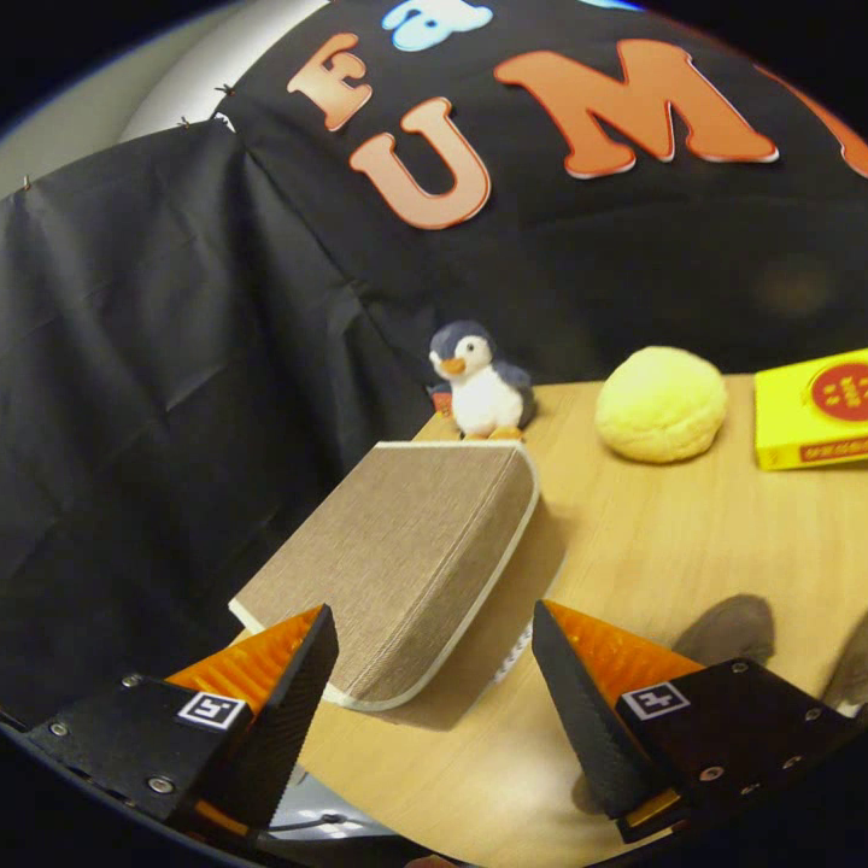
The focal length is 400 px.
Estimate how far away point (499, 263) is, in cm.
70.7
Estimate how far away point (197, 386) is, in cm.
83.6
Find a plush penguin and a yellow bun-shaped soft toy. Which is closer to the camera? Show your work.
Plush penguin: at (493, 387), depth ≈ 62.9 cm
Yellow bun-shaped soft toy: at (658, 417), depth ≈ 42.7 cm
Compare the depths: 42.7 < 62.9
Closer to the camera: yellow bun-shaped soft toy
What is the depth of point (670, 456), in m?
0.438
